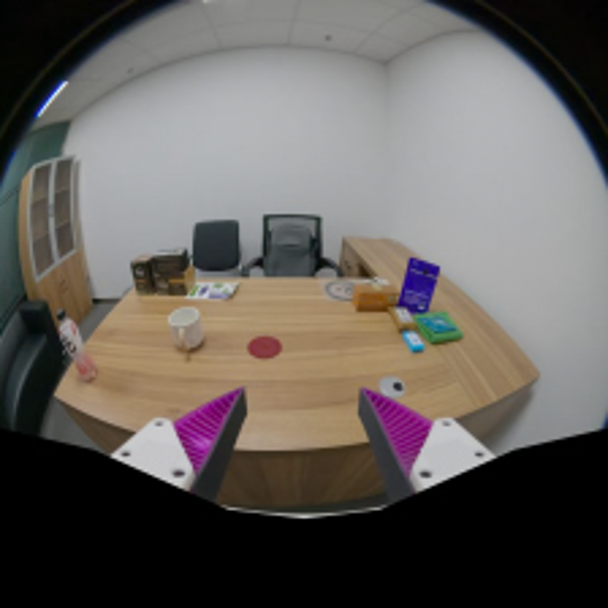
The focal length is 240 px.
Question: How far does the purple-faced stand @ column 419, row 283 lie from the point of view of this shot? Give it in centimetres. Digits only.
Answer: 76.8

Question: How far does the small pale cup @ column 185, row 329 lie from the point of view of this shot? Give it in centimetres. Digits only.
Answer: 54.0

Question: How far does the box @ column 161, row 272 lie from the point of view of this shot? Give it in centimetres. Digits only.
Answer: 78.2

